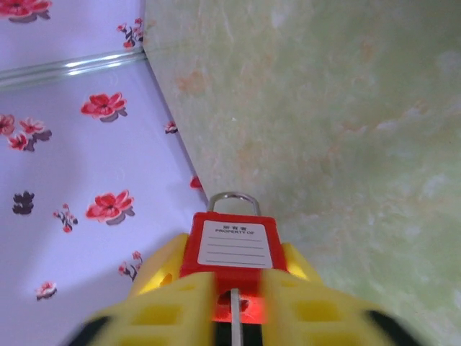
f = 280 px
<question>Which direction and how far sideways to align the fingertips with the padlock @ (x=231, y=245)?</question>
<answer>That's 2 millimetres left.</answer>
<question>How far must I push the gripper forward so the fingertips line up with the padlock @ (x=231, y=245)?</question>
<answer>The padlock @ (x=231, y=245) is 18 millimetres ahead.</answer>
